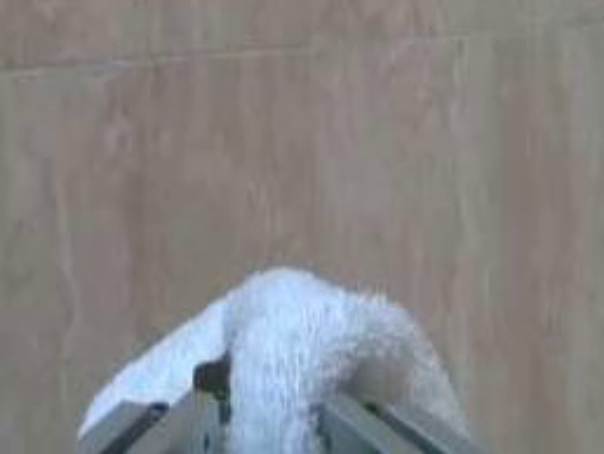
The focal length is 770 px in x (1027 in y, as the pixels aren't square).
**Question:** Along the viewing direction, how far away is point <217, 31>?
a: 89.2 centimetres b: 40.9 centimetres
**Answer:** b: 40.9 centimetres

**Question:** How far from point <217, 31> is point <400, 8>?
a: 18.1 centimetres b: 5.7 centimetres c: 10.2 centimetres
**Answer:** c: 10.2 centimetres

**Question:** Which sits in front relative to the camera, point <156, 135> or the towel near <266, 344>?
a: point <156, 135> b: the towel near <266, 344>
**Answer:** b: the towel near <266, 344>

